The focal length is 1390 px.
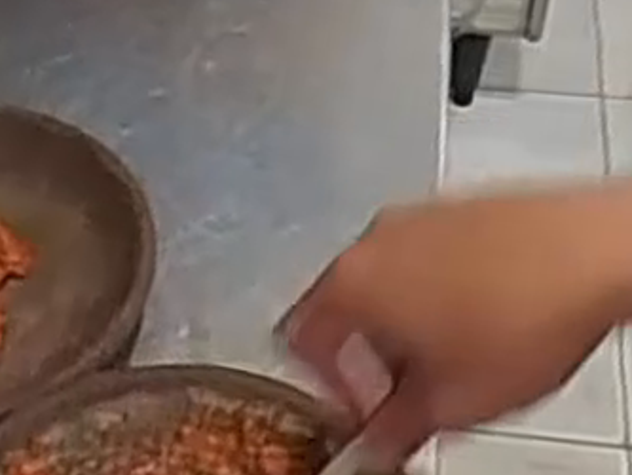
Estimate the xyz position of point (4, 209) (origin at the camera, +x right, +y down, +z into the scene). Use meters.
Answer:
(-0.154, -0.014, 0.676)

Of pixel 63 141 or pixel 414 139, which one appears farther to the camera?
pixel 414 139

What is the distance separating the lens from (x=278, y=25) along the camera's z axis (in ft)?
2.63

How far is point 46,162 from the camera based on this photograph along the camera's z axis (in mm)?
674

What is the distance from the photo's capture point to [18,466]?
1.828 ft

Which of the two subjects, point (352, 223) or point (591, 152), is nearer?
point (352, 223)

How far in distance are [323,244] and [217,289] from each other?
0.07 meters

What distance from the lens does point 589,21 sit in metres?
2.25

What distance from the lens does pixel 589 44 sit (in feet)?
7.34

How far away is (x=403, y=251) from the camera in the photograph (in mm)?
468

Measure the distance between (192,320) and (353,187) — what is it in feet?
0.41

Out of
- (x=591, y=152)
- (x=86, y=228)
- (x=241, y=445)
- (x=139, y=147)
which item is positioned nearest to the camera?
(x=241, y=445)

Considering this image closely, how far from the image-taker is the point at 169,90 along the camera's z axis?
75.9 centimetres

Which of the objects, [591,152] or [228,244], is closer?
[228,244]

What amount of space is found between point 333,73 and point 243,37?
5.6cm

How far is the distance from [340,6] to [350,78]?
0.06 meters

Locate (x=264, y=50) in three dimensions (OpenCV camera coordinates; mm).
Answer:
(-29, -106, 788)

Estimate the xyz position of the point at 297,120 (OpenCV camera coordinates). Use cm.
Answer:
(-1.0, -6.4, 75.9)

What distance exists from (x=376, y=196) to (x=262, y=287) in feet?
0.31

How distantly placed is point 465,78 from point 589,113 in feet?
0.57

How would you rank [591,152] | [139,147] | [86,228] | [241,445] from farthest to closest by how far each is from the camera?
[591,152]
[139,147]
[86,228]
[241,445]

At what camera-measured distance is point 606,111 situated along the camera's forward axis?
2.04m

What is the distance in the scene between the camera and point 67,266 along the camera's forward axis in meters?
0.65
